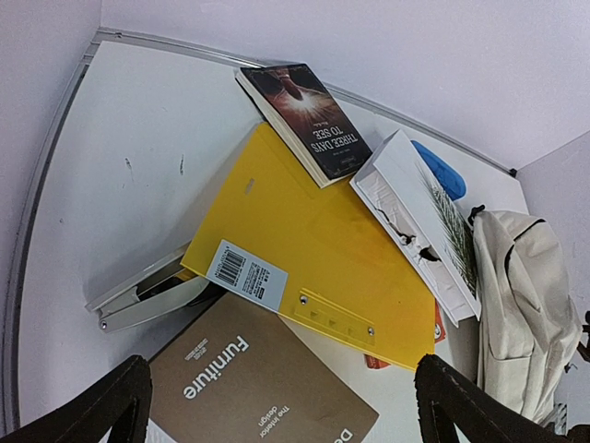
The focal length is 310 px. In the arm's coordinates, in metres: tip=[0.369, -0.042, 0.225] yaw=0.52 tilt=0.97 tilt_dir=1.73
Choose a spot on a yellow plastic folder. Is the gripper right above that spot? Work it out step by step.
Yellow plastic folder: at (313, 259)
Going straight down, the gripper lands at: (192, 357)
Gap right in the image ≈ 0.115 m
Gap up in the image ≈ 0.101 m
Image right, in the arm's axes = (cos(yaw), sin(yaw)) = (cos(0.52), sin(0.52)) = (0.868, 0.497)
Image up, in the arm's axes = (-sin(yaw), cos(yaw)) = (-0.497, 0.868)
Move = gap right · image right + gap up · image up = 0.115 · (0.868, 0.497) + 0.101 · (-0.497, 0.868) = (0.050, 0.145) m
New position = tip + move = (0.369, -0.042) + (0.050, 0.145) = (0.419, 0.103) m
Length of the move = √(0.050² + 0.145²) = 0.153 m
Lined up (within 0.02 m)? 0.153 ≥ 0.02, so no
